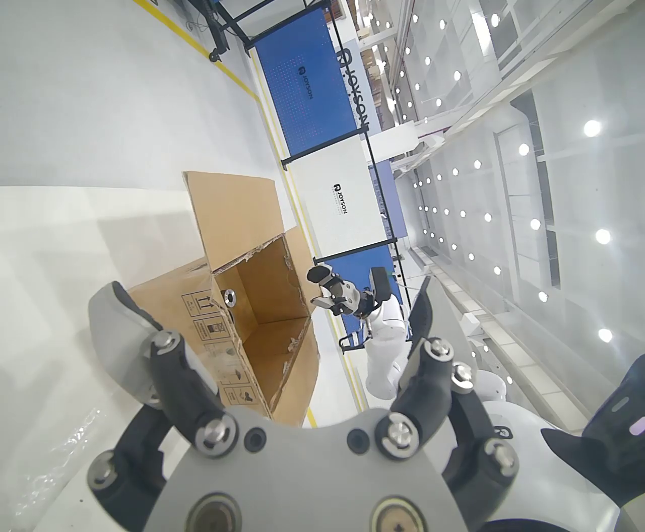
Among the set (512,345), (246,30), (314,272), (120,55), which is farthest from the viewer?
(512,345)

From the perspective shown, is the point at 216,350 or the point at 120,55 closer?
the point at 216,350

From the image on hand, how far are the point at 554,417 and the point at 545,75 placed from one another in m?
5.582

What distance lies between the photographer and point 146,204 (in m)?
0.412

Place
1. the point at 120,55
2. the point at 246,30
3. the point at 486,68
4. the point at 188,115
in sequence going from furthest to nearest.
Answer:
the point at 486,68
the point at 246,30
the point at 188,115
the point at 120,55

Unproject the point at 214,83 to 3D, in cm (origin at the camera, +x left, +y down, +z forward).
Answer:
(80.8, -160.6, 199.7)

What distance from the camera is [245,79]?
2.704 metres

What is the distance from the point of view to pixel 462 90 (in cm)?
453.7

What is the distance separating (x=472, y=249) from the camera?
20.324 feet

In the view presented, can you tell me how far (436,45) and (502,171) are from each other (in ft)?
9.911

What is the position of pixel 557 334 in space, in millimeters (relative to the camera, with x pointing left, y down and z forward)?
(-4677, 1206, 4202)

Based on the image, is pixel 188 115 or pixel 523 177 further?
pixel 523 177

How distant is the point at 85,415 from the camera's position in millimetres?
261

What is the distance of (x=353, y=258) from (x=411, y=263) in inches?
153.53

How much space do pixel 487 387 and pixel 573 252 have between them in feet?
16.178

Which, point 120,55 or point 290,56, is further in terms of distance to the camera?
point 290,56

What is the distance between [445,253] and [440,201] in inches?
58.88

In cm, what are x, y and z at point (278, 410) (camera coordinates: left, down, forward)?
(4.5, 21.4, 36.2)

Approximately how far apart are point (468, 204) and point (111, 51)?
6.949 metres

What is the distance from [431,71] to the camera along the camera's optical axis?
207.04 inches

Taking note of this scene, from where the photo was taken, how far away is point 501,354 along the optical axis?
16.398 feet

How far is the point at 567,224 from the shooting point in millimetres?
3604

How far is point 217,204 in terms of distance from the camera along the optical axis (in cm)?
31.4
